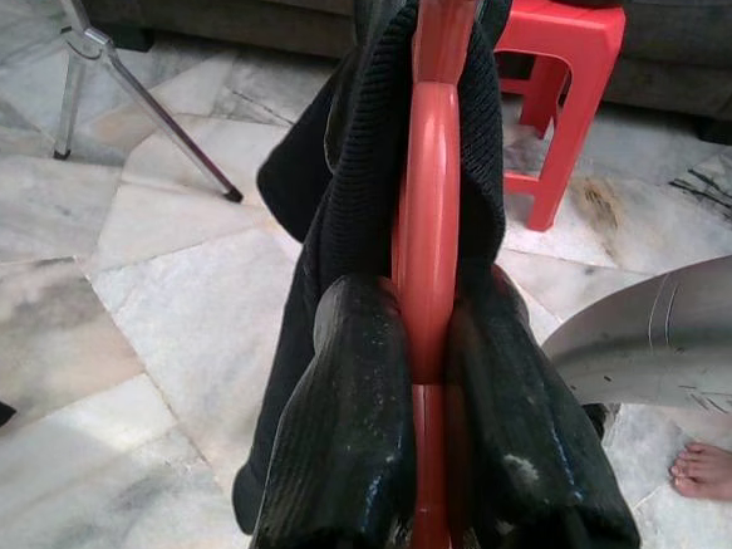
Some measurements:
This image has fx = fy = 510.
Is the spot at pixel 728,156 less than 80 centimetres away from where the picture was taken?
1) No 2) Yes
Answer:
1)
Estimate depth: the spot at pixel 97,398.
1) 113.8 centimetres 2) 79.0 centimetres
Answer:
2)
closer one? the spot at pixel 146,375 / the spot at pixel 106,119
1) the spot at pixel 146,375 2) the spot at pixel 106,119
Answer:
1)
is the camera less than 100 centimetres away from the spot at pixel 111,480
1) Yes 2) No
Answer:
1)
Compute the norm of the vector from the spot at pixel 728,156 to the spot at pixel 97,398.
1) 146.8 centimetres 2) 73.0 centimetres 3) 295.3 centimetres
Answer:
1)
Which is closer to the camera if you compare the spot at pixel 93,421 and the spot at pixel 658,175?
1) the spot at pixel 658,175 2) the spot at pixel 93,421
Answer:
2)
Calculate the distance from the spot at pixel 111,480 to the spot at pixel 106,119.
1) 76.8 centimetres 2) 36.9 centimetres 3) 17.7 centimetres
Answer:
1)
